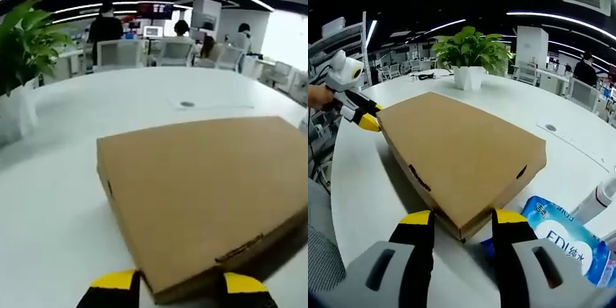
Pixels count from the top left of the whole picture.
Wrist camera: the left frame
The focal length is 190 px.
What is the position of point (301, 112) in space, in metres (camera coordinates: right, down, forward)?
(0.618, -0.209, 0.615)

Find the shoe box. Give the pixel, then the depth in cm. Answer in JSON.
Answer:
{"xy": [213, 195], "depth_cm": 12.7}

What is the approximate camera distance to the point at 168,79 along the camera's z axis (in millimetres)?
748

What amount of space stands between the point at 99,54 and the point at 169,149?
1.971 m

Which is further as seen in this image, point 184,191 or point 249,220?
point 184,191

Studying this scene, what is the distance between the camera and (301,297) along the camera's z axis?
11.4 centimetres

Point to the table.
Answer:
(2, 219)

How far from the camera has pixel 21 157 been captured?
0.328 meters

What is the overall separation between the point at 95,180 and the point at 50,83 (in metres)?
2.989

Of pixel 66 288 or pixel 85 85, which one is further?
pixel 85 85

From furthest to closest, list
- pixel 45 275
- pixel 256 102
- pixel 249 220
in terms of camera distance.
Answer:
1. pixel 256 102
2. pixel 45 275
3. pixel 249 220

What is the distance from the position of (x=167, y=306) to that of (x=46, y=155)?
32.8 cm

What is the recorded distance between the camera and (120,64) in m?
1.861

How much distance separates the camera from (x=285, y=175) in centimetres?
14.7

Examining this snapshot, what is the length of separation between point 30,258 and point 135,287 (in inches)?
6.90

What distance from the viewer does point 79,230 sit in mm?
203

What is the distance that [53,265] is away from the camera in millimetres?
163

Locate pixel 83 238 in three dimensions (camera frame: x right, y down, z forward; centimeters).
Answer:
(-8.6, 9.5, 19.5)

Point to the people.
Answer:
[104,26]

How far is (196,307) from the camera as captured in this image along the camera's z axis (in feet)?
0.429
